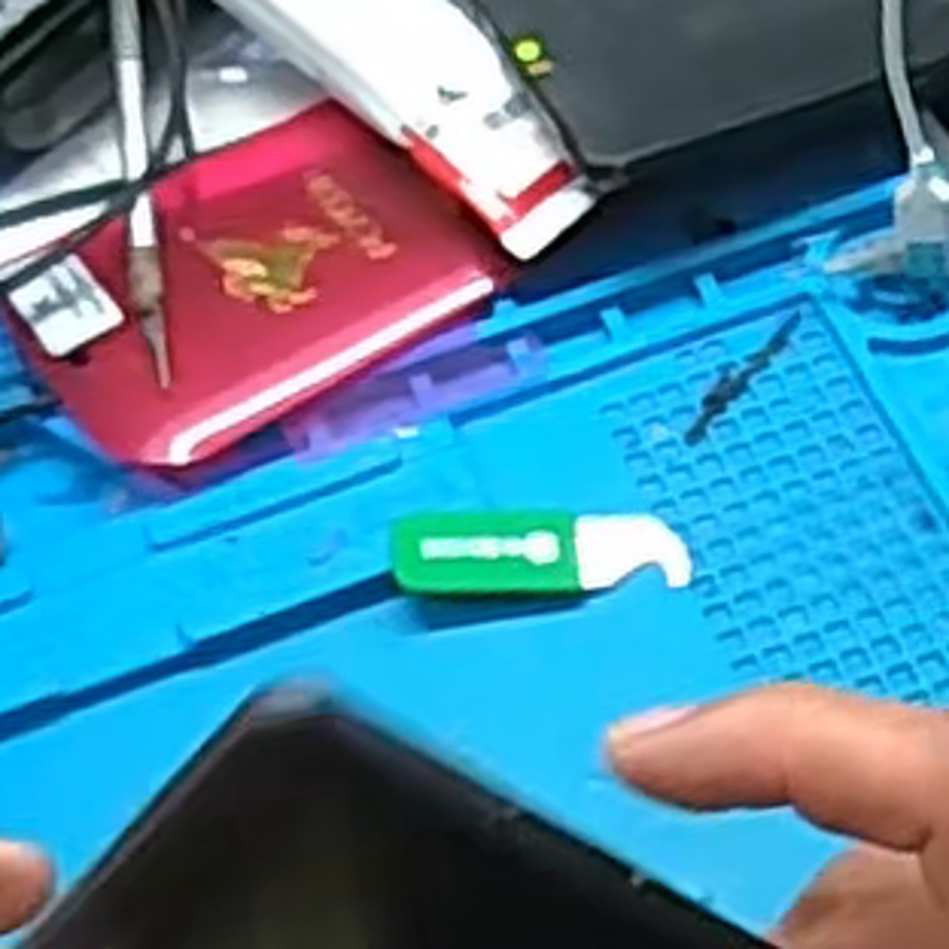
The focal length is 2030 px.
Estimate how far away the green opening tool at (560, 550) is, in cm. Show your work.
Opposite edges: (390, 556), (690, 556)
Physical span across the line of sight: about 7.3 cm
Span in pixels = 690 - 390 = 300 px
Depth = focal length * physical span / span in pixels = 2030 * 7.3 / 300 = 49.4 cm
